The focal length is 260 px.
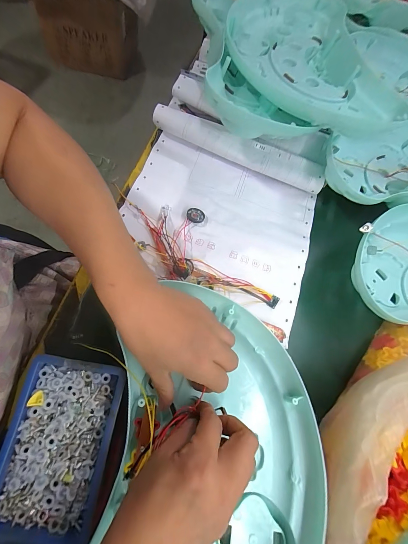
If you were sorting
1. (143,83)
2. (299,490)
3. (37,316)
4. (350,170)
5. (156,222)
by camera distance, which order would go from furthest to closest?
(143,83)
(350,170)
(156,222)
(37,316)
(299,490)

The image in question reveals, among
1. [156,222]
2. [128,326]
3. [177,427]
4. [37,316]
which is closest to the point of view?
[128,326]

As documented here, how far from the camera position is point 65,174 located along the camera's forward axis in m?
0.219

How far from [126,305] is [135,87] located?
5.431ft

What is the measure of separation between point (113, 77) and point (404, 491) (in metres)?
1.853

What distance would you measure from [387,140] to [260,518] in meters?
0.577

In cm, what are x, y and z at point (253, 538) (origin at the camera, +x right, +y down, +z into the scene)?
(4.5, 25.2, 26.6)

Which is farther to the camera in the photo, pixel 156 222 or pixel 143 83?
pixel 143 83

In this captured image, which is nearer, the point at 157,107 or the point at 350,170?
the point at 157,107

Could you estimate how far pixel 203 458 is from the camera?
202 mm

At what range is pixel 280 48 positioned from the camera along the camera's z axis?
15.28 inches

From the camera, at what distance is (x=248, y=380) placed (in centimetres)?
30.4

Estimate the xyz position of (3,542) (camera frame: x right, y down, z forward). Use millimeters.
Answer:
(-164, 220, 210)

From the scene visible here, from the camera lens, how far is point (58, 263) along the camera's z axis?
1.279 ft

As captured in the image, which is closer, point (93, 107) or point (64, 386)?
point (64, 386)

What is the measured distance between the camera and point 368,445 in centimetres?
26.2

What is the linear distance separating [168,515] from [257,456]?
134 mm

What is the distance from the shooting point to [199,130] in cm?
38.4

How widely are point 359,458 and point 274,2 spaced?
63.2 cm

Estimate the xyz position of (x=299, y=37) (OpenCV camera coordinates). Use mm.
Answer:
(154, -384, 412)

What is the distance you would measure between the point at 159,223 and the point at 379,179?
1.139 feet

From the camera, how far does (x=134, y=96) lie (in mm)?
1426

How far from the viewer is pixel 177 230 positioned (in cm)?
37.4
